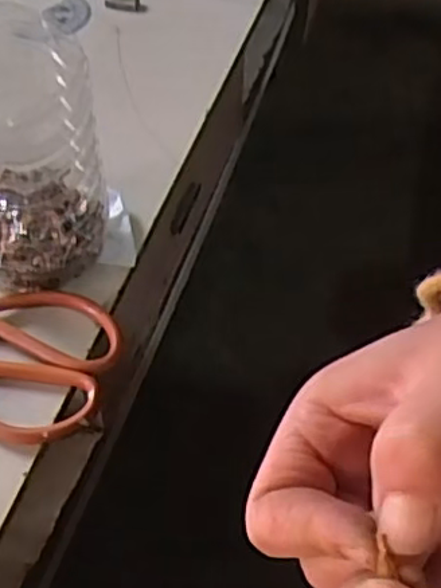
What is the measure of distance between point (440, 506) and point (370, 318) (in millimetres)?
893

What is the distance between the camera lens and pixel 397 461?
0.194 metres

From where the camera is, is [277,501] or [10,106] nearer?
[277,501]

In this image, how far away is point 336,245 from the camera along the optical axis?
115.5cm

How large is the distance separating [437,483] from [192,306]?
85.2 cm

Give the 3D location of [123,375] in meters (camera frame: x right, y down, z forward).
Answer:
(-0.107, 0.089, 0.854)

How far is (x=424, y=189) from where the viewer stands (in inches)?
47.21

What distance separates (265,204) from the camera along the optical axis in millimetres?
1155

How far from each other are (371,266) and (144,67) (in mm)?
535

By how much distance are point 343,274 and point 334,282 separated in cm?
2.0

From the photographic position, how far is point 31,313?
48.8cm

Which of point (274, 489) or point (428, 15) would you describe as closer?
point (274, 489)

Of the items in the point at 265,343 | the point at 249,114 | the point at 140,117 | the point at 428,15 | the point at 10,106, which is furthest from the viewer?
the point at 428,15

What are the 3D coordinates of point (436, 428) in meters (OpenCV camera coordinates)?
(0.052, 0.033, 0.194)

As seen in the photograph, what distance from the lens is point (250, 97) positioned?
1.203 m

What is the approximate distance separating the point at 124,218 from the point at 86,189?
0.036 m

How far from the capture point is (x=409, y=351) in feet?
0.762

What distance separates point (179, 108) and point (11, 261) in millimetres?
249

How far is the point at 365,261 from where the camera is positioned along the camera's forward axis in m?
1.133

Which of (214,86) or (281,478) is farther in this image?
(214,86)

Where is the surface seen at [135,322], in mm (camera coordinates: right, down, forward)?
(-100, 34, 920)

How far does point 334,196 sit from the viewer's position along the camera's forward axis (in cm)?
118.0

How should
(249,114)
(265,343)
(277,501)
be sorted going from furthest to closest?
(249,114) → (265,343) → (277,501)
